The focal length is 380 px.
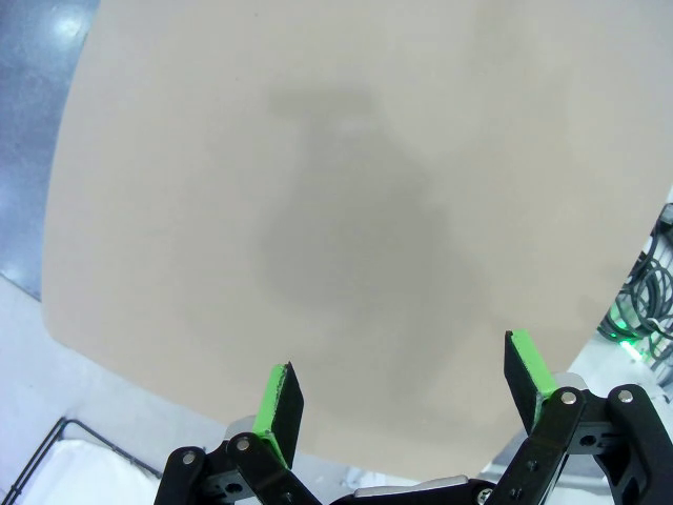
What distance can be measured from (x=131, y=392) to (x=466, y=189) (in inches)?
72.02

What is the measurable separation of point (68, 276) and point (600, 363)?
0.697 m

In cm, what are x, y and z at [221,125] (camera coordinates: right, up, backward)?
(-9.7, 11.0, -29.4)

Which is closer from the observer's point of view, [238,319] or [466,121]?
[466,121]

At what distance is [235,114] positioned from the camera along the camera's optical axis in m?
0.291

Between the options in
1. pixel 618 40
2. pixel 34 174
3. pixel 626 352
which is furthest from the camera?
pixel 34 174

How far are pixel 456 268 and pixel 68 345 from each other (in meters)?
0.453

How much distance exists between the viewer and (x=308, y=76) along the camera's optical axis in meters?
0.279

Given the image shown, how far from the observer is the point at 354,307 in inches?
13.82

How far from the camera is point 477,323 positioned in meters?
0.356

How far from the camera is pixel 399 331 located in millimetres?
359

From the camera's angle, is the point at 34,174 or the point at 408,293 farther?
the point at 34,174

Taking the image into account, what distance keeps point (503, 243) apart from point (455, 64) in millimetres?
162

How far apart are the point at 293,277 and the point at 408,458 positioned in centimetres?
27.8

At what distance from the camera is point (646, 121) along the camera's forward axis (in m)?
0.275

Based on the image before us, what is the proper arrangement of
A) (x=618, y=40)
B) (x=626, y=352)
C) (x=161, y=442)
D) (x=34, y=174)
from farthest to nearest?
1. (x=161, y=442)
2. (x=34, y=174)
3. (x=626, y=352)
4. (x=618, y=40)

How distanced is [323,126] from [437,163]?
3.87 inches

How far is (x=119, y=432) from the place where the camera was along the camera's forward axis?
66.92 inches

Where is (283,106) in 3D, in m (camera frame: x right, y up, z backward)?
(-0.044, 0.122, -0.288)

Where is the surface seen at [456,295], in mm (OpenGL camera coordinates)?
(111, -34, -345)

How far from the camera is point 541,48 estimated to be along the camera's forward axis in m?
0.261

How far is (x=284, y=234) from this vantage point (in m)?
0.327

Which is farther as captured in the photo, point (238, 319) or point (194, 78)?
point (238, 319)
